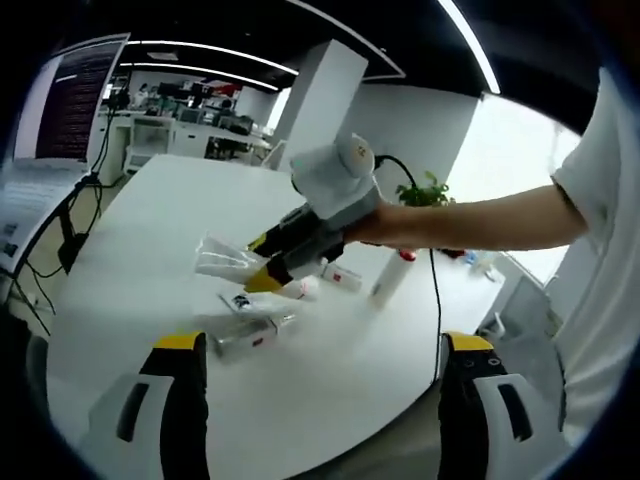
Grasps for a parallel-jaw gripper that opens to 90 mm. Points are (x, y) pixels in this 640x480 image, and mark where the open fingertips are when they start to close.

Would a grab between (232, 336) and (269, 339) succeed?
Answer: No

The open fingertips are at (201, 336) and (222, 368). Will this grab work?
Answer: No

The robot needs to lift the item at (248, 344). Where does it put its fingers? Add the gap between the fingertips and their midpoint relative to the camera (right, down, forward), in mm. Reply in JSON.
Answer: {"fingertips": [[227, 321], [272, 357]], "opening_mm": 78, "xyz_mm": [-99, 131, 243]}

